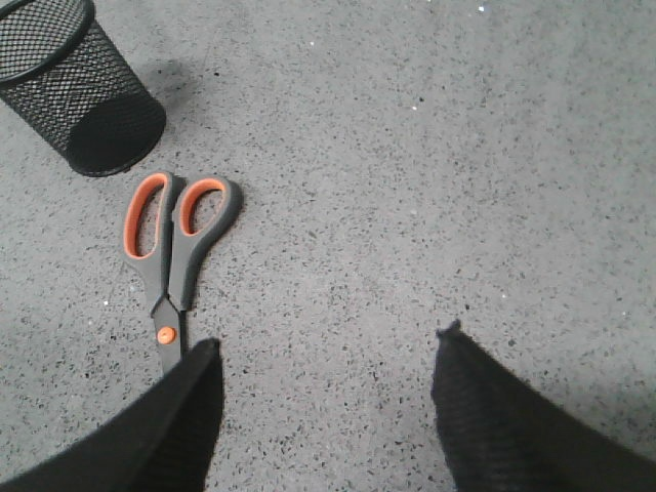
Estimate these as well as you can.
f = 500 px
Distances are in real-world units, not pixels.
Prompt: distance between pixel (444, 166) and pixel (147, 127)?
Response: about 220 millimetres

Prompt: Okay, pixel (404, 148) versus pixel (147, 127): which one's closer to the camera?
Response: pixel (404, 148)

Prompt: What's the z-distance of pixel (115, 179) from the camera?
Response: about 369 millimetres

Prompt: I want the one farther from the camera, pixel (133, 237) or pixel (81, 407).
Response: pixel (133, 237)

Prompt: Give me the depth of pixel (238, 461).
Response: about 247 millimetres

